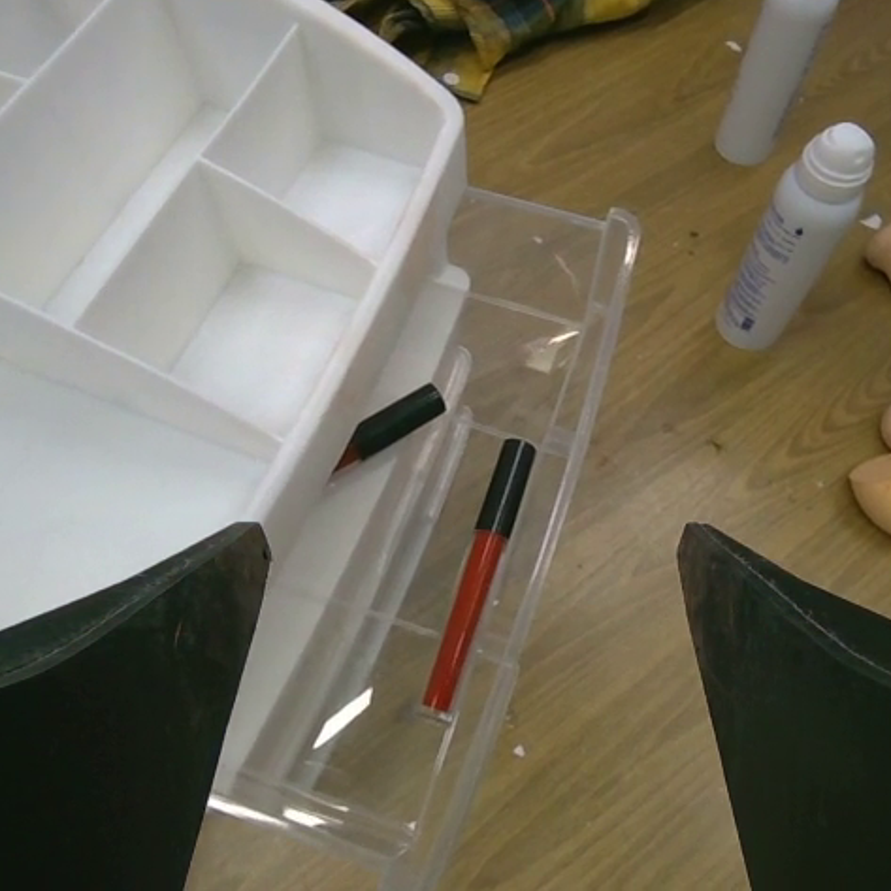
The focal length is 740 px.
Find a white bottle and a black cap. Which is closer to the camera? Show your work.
White bottle: at (818, 198), depth ≈ 36.4 cm
Black cap: at (500, 513), depth ≈ 26.9 cm
Comparison: 26.9 < 36.4
Answer: black cap
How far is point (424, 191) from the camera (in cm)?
23.5
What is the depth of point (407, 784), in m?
0.37
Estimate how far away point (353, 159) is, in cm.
26.4
